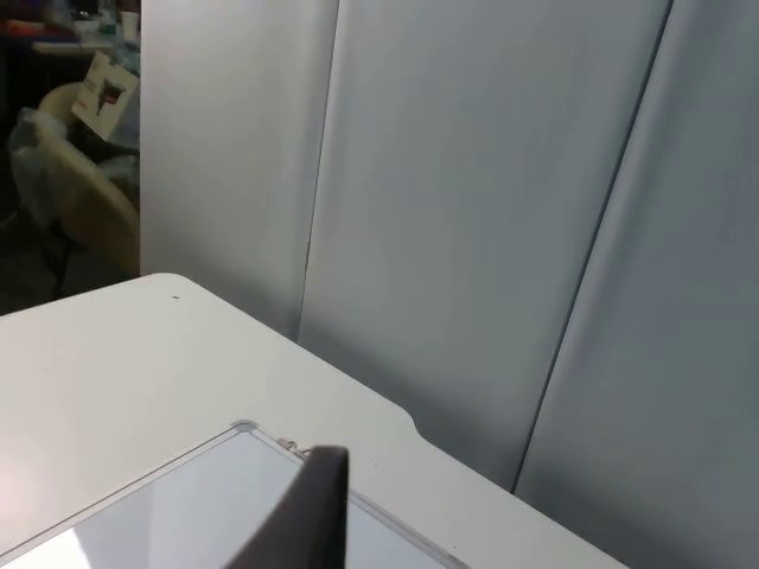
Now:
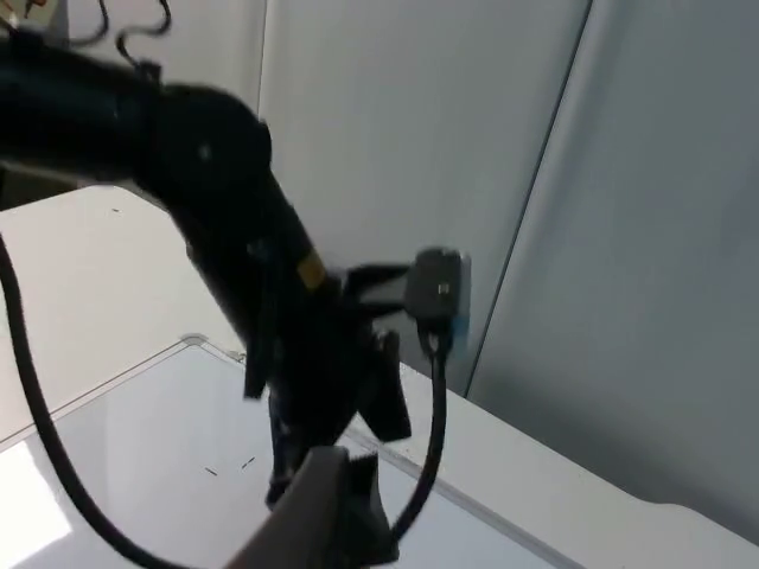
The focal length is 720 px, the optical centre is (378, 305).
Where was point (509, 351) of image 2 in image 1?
[557, 451]
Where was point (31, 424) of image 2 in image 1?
[83, 510]
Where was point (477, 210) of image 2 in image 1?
[525, 309]
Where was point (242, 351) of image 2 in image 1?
[291, 438]
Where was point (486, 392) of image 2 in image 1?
[534, 493]
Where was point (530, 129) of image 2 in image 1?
[579, 234]
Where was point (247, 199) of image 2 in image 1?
moved
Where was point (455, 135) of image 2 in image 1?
[505, 237]
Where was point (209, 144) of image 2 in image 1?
moved
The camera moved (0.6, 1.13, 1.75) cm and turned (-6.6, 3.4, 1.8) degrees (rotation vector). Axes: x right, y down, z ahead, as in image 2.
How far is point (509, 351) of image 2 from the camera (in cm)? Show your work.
Match in image 1: (557, 451)
Lens distortion: small
With the camera's turn undone = (557, 451) rotated by (6.6, -3.4, -1.8) degrees = (513, 360)
Shift in y = 360 - 351 = 9 px, too small to triangulate
Estimated depth ≈ 84.3 cm
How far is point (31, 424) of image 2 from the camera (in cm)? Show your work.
Match in image 1: (83, 510)
Lens distortion: small
With the camera's turn undone = (83, 510) rotated by (6.6, -3.4, -1.8) degrees = (46, 437)
Shift in x = 46 - 31 = 15 px
Pixels from centre = 46 - 378 = -332 px
Depth = (focal length · move right - pixels from centre · move ahead) / shift = (720 · 0.6 - (-332) · 1.75) / 15 = (432 - (-581)) / 15 = 1013 / 15 = 67.5 cm
